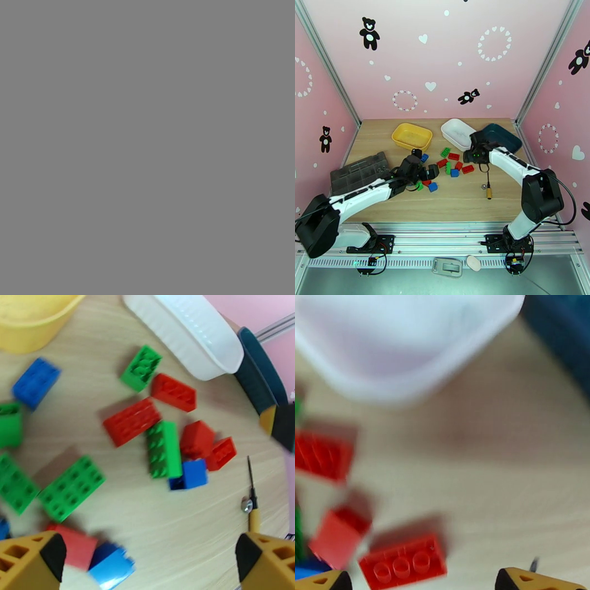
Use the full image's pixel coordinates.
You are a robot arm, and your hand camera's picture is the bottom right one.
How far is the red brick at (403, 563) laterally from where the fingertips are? Left 15mm.
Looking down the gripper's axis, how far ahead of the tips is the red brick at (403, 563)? 58mm.
